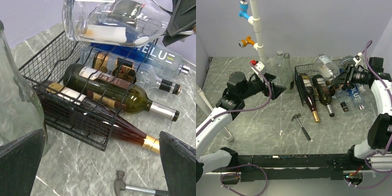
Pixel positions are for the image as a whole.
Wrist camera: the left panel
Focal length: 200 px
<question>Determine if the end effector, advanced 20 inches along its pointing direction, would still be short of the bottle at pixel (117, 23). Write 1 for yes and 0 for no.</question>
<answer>0</answer>
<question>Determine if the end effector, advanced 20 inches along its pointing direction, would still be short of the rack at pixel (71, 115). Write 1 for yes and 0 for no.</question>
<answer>0</answer>
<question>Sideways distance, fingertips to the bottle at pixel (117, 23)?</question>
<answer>Right by 0.7 inches</answer>
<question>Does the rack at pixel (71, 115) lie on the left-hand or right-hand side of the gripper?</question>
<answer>Left</answer>
